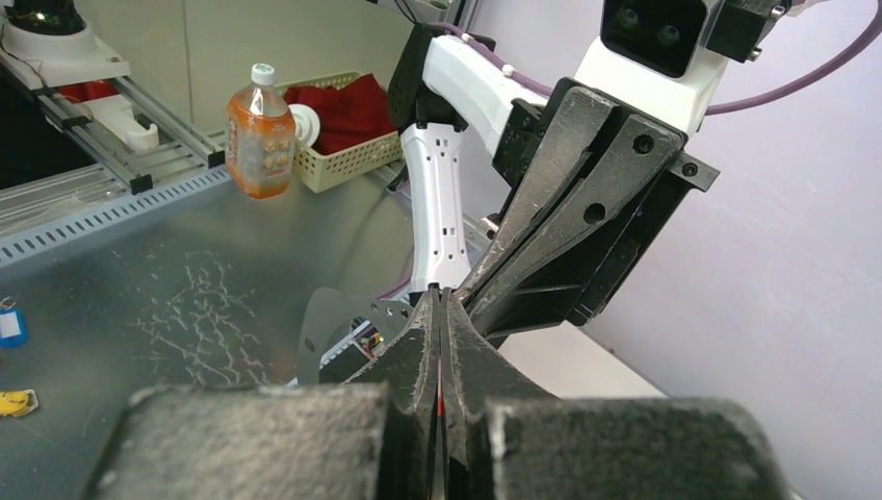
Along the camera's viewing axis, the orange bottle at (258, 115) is 0.62m out.
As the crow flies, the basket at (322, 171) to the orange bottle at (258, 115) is 0.14m.
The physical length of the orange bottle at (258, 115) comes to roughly 0.20m.
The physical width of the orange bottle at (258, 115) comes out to 0.10m.
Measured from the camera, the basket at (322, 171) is 0.73m away.
